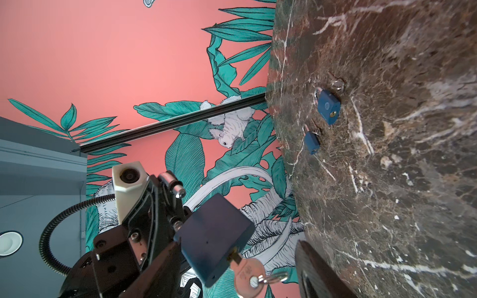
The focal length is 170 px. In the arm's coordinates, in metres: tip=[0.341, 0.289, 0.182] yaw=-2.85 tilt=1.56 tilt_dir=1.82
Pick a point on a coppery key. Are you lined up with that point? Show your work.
Coppery key: at (248, 273)
Going straight down, the gripper lands: right of the image
Gap right in the image ≈ 0.020 m, ignoring height (the point only appears left of the landing spot because of the viewpoint)
Gap up in the image ≈ 0.000 m
Image right, in the arm's axes = (cos(yaw), sin(yaw)) = (cos(-2.85), sin(-2.85)) = (-0.958, -0.287)
Image up, in the arm's axes = (-sin(yaw), cos(yaw)) = (0.287, -0.958)
Move = gap right × image right + gap up × image up = 0.020 × (-0.958, -0.287) + 0.000 × (0.287, -0.958) = (-0.019, -0.006) m
New position = tip + move = (0.341, 0.289) + (-0.019, -0.006) = (0.322, 0.283) m
Distance to move = √((-0.019)² + (-0.006)²) = 0.01992 m
Lined up (within 0.02 m)? 0.01992 < 0.02, so yes
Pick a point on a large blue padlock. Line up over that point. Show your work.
Large blue padlock: at (214, 232)
Going straight down, the gripper lands: right of the image
Gap right in the image ≈ 0.000 m
Gap up in the image ≈ -0.015 m
Image right, in the arm's axes = (cos(yaw), sin(yaw)) = (cos(-2.85), sin(-2.85)) = (-0.958, -0.287)
Image up, in the arm's axes = (-sin(yaw), cos(yaw)) = (0.287, -0.958)
Move = gap right × image right + gap up × image up = 0.000 × (-0.958, -0.287) + (-0.015) × (0.287, -0.958) = (-0.004, 0.014) m
New position = tip + move = (0.341, 0.289) + (-0.004, 0.014) = (0.337, 0.303) m
Distance to move = √((-0.004)² + 0.014²) = 0.015 m
Lined up already (within 0.02 m)? 0.015 < 0.02, so yes
